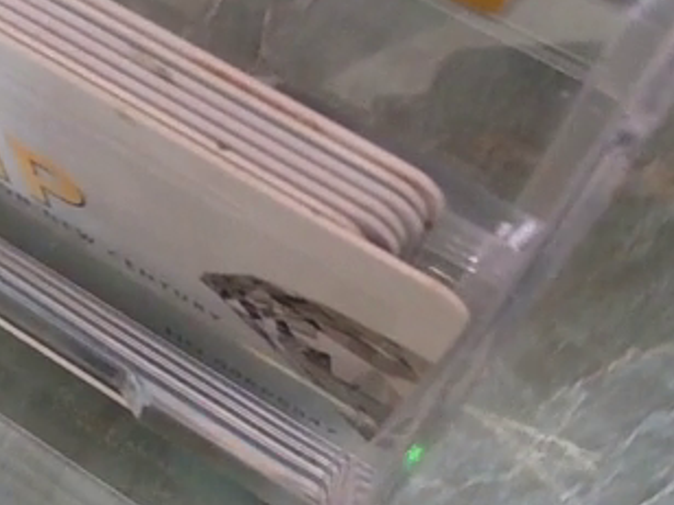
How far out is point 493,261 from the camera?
0.119 meters

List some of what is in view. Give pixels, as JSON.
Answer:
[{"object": "clear box", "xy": [587, 103]}]

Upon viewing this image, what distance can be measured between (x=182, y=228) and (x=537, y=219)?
0.187 feet

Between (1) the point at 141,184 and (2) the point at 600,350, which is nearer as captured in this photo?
(1) the point at 141,184

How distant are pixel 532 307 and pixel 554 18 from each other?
0.038 meters

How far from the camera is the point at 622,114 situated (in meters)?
0.111

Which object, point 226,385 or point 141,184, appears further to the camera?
point 226,385

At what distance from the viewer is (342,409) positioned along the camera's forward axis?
9.8 cm

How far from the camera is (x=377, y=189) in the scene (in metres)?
0.062

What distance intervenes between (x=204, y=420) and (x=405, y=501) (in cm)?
3.8

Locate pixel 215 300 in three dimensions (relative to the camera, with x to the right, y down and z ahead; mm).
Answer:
(-13, 5, 88)

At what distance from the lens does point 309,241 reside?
0.065 meters

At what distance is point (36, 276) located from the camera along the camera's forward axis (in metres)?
0.112

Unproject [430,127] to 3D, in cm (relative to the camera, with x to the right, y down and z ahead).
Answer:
(1.2, -1.7, 11.7)

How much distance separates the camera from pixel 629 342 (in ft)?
0.385

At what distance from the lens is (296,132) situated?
63mm

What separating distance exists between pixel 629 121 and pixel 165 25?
65 millimetres
